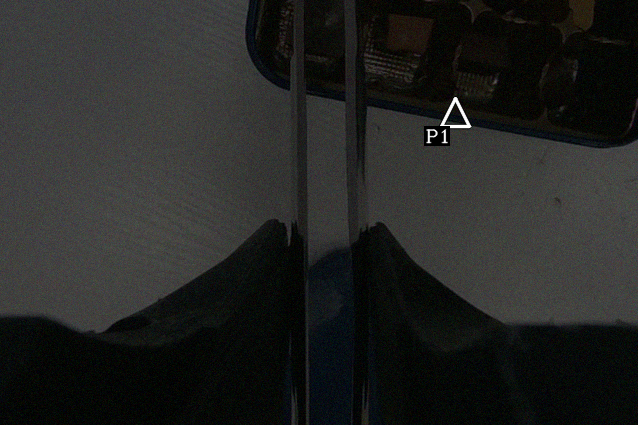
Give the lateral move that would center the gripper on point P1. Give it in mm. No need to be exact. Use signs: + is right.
52
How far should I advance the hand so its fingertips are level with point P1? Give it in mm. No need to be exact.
72
